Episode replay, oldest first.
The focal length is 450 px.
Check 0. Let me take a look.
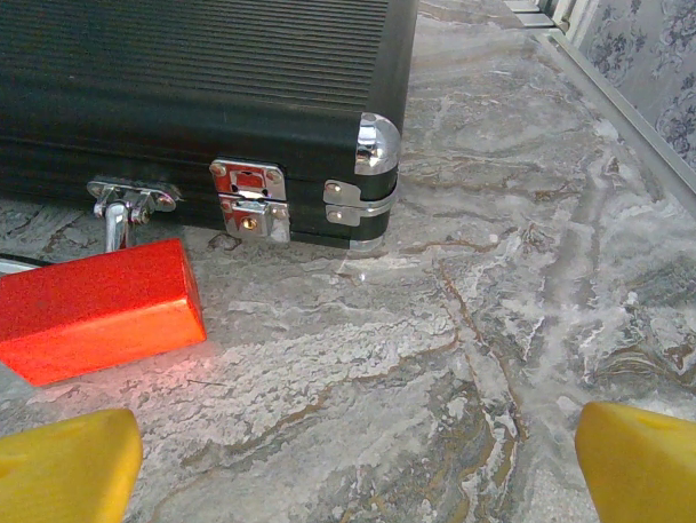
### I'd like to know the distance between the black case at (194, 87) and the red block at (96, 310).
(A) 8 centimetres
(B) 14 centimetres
A

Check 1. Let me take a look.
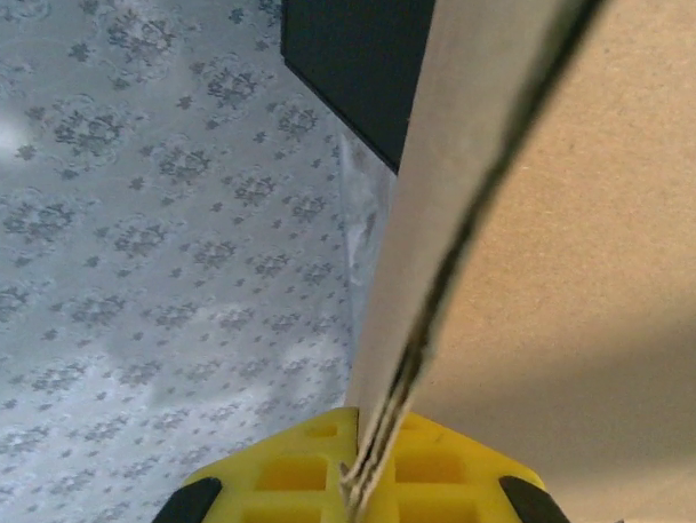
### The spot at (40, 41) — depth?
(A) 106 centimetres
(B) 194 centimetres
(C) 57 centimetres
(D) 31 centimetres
D

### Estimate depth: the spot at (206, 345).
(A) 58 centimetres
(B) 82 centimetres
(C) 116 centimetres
A

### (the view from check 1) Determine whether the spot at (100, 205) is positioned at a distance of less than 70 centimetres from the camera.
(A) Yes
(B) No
A

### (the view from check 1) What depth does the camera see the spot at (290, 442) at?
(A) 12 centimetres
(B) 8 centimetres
B

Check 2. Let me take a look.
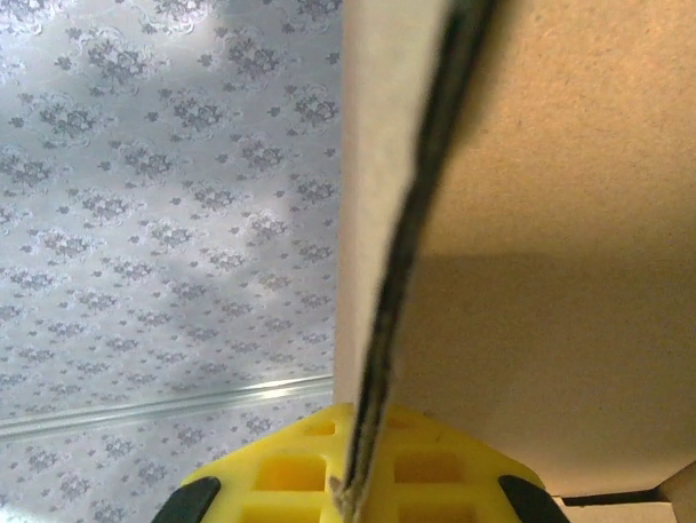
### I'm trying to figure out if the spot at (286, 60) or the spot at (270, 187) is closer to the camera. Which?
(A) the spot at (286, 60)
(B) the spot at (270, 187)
A

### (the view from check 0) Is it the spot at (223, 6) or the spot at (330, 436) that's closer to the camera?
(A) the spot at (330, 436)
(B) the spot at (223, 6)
A

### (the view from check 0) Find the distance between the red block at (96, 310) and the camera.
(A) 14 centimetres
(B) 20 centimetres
A

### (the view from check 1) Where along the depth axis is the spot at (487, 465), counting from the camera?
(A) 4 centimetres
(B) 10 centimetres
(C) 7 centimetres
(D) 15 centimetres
C

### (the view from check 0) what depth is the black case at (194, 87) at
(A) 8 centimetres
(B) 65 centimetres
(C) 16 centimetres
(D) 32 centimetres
C

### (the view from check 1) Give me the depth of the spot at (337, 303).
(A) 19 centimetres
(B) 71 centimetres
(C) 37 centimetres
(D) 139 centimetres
B

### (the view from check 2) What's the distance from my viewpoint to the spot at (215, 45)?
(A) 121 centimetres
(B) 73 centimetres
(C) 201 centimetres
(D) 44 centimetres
D

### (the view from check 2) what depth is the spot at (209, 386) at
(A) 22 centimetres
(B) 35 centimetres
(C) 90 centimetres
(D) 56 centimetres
C

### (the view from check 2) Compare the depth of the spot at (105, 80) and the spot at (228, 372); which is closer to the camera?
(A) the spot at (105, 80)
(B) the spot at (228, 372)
A

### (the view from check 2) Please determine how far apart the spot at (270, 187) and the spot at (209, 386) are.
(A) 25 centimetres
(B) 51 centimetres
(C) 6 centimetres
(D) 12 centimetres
B

